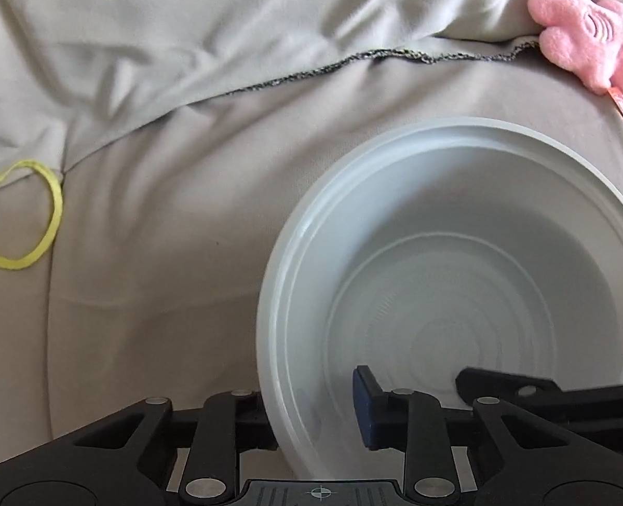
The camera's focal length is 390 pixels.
| white plastic bowl position in the image | 464,261 |
| pink plush toy pixel | 603,43 |
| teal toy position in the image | Not visible |
